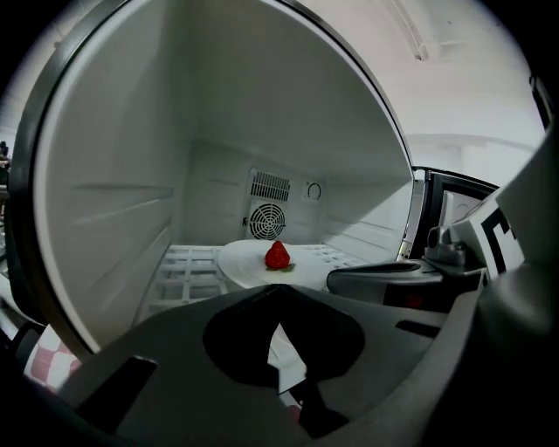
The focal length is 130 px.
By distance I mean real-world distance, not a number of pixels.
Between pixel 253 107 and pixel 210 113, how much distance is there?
0.06m

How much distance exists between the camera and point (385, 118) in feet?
0.27

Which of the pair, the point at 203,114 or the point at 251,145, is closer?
the point at 203,114

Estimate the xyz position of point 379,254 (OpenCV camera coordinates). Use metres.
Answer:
(0.206, 0.067, 0.230)

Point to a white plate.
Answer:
(244, 261)

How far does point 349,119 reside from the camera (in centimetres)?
10.0

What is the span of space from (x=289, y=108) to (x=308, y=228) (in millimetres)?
279

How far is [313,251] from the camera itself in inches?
10.96

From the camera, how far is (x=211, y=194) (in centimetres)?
20.6

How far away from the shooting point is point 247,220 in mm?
246

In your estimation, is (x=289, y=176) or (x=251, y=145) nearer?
(x=251, y=145)

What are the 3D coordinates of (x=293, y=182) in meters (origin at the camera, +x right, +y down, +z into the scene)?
(0.030, -0.088, 0.286)

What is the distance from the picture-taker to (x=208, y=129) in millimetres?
152

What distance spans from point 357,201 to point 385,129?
0.20 m

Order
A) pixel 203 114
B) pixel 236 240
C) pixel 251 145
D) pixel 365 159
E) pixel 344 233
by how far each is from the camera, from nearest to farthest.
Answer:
1. pixel 203 114
2. pixel 365 159
3. pixel 251 145
4. pixel 236 240
5. pixel 344 233

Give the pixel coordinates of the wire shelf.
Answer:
[189,266]

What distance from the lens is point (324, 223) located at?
0.35 m

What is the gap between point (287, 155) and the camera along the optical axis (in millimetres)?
225

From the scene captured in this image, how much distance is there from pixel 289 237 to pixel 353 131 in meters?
0.25
